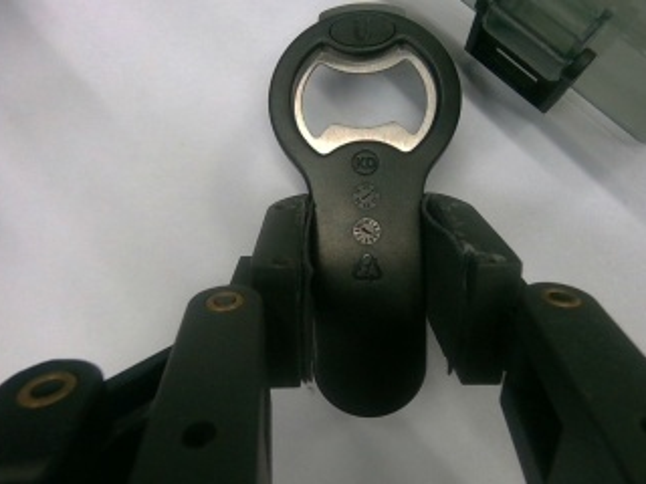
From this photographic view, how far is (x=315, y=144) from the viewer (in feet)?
0.31

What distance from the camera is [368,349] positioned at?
0.09m

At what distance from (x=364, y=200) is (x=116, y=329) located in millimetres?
92

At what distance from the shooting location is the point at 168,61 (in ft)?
0.45

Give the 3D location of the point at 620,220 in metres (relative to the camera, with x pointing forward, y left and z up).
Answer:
(0.108, -0.075, 0.005)

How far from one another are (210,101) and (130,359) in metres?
0.08

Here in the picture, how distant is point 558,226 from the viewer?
11.1 centimetres

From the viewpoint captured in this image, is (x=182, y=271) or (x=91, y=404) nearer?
(x=91, y=404)

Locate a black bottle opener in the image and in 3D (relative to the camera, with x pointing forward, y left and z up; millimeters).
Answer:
(366,202), at (93, -9, 8)

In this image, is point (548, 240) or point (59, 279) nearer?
point (548, 240)

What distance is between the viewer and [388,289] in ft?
0.30

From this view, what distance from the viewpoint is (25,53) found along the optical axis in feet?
0.49

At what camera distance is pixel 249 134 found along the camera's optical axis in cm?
13.0

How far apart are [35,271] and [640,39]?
0.564ft

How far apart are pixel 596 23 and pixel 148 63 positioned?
12.2 cm

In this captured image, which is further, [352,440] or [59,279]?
[59,279]

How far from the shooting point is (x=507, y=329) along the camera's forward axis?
2.97 inches

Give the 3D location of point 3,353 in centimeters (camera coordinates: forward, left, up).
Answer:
(14.6, 10.5, -3.7)
